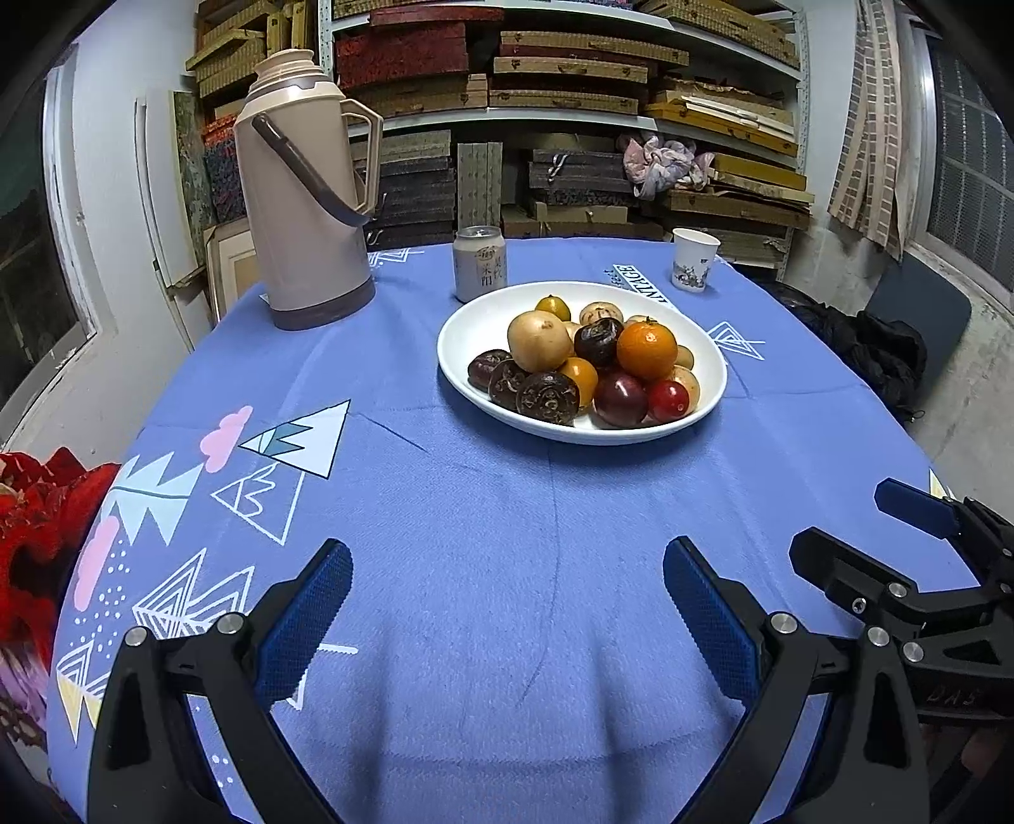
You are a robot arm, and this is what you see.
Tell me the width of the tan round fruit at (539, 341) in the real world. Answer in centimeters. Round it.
approximately 4 centimeters

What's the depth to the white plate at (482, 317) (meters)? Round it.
approximately 0.39 meters

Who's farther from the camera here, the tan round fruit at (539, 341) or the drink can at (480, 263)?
the drink can

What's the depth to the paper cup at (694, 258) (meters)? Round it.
approximately 0.47 meters

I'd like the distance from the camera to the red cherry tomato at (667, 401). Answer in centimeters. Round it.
approximately 25 centimeters

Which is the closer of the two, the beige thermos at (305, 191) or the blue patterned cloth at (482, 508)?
the blue patterned cloth

